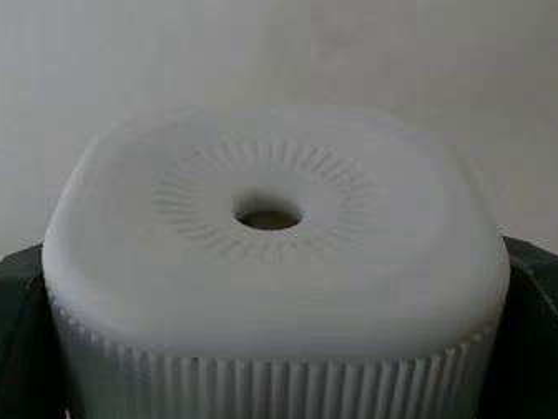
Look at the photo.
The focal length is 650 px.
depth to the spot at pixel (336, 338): 6.6 cm
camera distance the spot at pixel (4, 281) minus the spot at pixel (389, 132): -2.2 cm
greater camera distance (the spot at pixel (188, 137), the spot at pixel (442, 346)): the spot at pixel (188, 137)
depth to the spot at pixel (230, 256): 7.3 cm
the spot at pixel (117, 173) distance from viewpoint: 8.6 cm
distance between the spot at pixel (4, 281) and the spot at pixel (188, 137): 3.4 cm
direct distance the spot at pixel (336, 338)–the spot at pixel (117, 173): 3.9 cm
